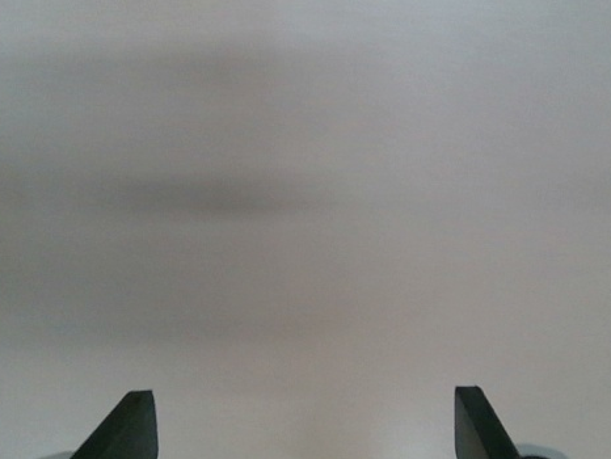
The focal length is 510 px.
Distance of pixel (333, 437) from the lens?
567 mm
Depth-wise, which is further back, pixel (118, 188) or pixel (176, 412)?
pixel (176, 412)
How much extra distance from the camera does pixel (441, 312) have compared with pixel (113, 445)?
375 mm
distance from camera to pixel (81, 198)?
470 mm
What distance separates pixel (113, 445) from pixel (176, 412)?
466 mm
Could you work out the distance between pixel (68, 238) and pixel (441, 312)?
363 mm
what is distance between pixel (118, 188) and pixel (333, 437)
348 mm
